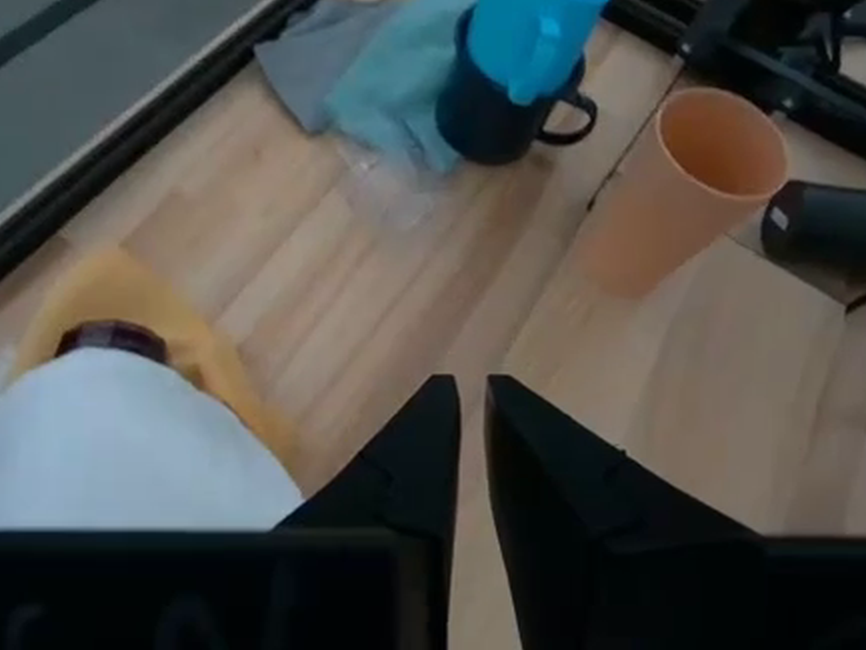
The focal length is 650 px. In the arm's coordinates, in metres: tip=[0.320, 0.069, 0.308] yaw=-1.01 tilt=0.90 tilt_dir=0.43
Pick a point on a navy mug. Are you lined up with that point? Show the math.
Navy mug: pixel (487, 117)
Spot straight below the gripper: (349, 609)
Gap right in the picture ~ 0.079 m
Gap up in the picture ~ 0.333 m
Picture right, in the arm's axes = (cos(yaw), sin(yaw)) = (cos(-1.01), sin(-1.01)) = (0.532, -0.847)
Picture up, in the arm's axes = (-sin(yaw), cos(yaw)) = (0.847, 0.532)
Move = gap right * picture right + gap up * picture up = 0.079 * (0.532, -0.847) + 0.333 * (0.847, 0.532) = (0.324, 0.110) m
New position = tip + move = (0.320, 0.069) + (0.324, 0.110) = (0.644, 0.179) m
Length of the move = sqrt(0.324**2 + 0.110**2) = 0.342 m
Lined up (within 0.02 m)? 0.342 >= 0.02, so no
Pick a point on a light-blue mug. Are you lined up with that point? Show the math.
Light-blue mug: pixel (535, 13)
Spot straight below the gripper: (349, 609)
Gap right in the picture ~ 0.089 m
Gap up in the picture ~ 0.337 m
Picture right, in the arm's axes = (cos(yaw), sin(yaw)) = (cos(-1.01), sin(-1.01)) = (0.532, -0.847)
Picture up, in the arm's axes = (-sin(yaw), cos(yaw)) = (0.847, 0.532)
Move = gap right * picture right + gap up * picture up = 0.089 * (0.532, -0.847) + 0.337 * (0.847, 0.532) = (0.333, 0.104) m
New position = tip + move = (0.320, 0.069) + (0.333, 0.104) = (0.653, 0.173) m
Length of the move = sqrt(0.333**2 + 0.104**2) = 0.349 m
Lined up (within 0.02 m)? 0.349 >= 0.02, so no
